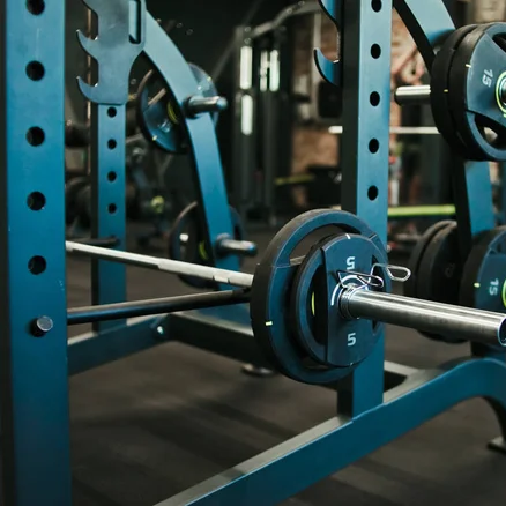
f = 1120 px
I'm about to grab the black weight plate seen at <281, 295>. How wide is it? Measure in meters. Return JSON.
=> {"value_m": 0.30}
What's the camera's distance to the black weight plate seen at <281, 295>? Measure in meters. Return JSON.
=> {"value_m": 2.09}
Find the distance between the black weight plate seen at <281, 295> and the barbell seen at <326, 297>. Measure in meters. Return JSON.
=> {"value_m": 0.09}
